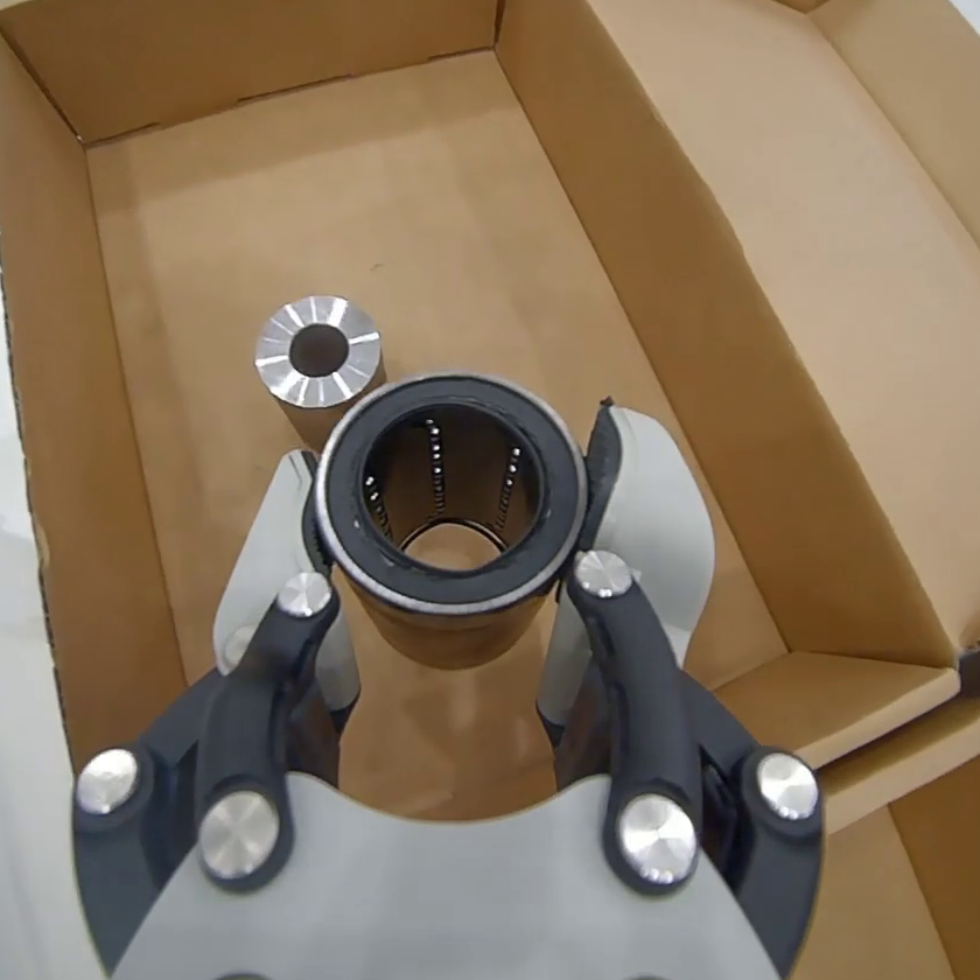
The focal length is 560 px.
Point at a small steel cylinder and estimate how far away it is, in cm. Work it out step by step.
Location: (319, 352)
Endpoints: (279, 401), (362, 310)
Apparent size = √((362 − 279)² + (401 − 310)²) = 123 px
Physical size ≈ 3.7 cm
Distance = focal length × physical size ÷ apparent size = 560 × 3.7 ÷ 123 = 16.8 cm
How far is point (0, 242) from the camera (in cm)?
15.8
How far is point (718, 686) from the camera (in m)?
0.19
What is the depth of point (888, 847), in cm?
17.6
